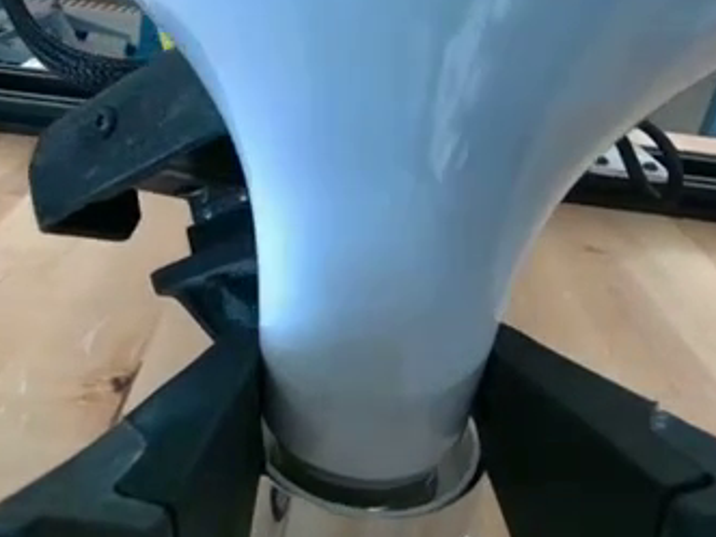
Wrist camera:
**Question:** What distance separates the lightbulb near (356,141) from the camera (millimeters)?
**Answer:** 68 mm.

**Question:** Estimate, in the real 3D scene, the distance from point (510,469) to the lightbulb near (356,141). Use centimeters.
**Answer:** 4.9 cm.

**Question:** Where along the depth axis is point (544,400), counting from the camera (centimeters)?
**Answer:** 8.1 cm.

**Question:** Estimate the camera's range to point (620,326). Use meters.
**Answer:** 0.307 m.

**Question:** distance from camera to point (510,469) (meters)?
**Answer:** 0.093 m.

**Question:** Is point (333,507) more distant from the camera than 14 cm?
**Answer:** No.

